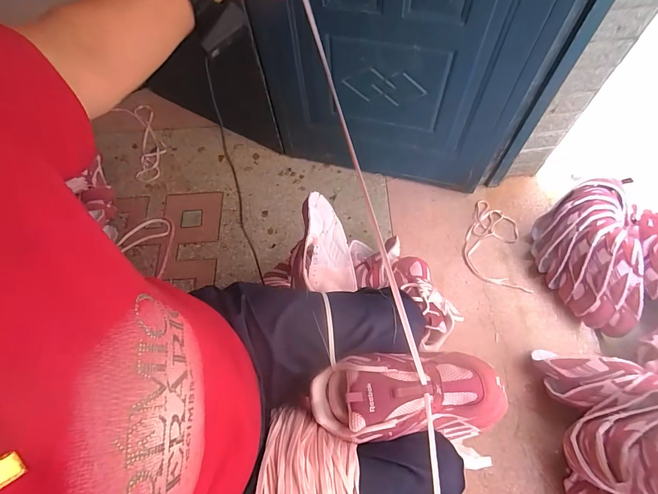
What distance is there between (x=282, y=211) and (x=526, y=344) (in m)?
0.82

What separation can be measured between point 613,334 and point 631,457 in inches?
15.72

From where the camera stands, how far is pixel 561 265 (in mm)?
955

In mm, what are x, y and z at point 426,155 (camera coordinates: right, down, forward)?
(279, -261, 992)

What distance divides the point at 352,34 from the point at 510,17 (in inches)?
12.67

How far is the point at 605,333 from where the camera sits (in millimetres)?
935

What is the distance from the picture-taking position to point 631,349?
0.88 metres

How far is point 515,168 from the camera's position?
1.14m

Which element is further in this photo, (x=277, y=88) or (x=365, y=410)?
(x=277, y=88)

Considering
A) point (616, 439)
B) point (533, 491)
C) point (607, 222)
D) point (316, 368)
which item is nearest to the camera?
point (316, 368)

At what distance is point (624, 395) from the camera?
755 mm

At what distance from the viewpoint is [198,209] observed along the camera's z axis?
1192 mm

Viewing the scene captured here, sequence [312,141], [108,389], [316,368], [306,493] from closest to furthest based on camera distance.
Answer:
[108,389] → [306,493] → [316,368] → [312,141]

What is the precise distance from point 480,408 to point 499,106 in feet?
2.25

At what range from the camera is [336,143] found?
1102 millimetres

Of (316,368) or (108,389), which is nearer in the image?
(108,389)

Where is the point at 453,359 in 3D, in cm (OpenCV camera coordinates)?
(17.7, 16.0, 49.1)

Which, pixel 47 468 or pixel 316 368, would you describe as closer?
pixel 47 468

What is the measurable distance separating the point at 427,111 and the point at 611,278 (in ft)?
2.08

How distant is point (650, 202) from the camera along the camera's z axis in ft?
3.94

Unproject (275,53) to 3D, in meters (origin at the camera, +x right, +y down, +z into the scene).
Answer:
(-0.129, -0.470, 0.859)

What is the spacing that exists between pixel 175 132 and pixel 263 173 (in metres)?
0.45

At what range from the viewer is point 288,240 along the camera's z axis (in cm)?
108.3
